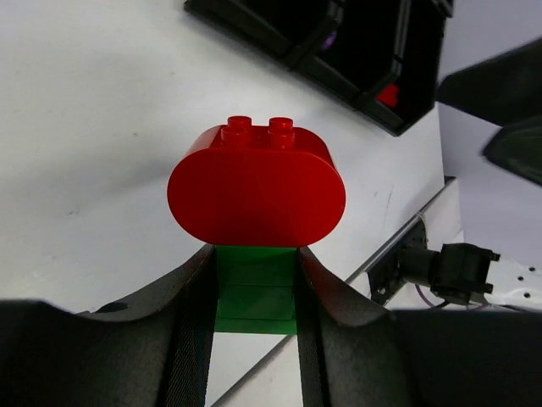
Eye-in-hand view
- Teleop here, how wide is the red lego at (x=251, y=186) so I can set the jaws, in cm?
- Approximately 6.0 centimetres.
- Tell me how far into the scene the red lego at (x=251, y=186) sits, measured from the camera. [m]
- That's 0.115 metres.
